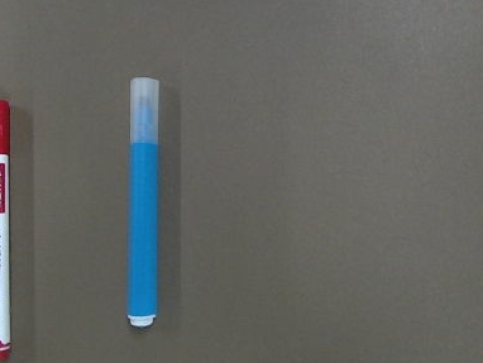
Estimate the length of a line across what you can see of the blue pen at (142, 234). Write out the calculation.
Actual span ~ 13.3 cm
Edge pixels: (141, 327), (144, 77)
Span in pixels = sqrt((144 - 141)**2 + (327 - 77)**2) = 250 px
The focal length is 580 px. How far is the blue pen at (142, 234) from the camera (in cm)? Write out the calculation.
Depth = focal length * actual span / span in pixels = 580 * 13.3 / 250 = 30.9 cm
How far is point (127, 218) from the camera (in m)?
0.324
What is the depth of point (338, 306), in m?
0.306
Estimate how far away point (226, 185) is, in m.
0.318
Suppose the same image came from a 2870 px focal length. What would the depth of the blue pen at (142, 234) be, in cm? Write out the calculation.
Depth = focal length * actual span / span in pixels = 2870 * 13.3 / 250 = 152.7 cm
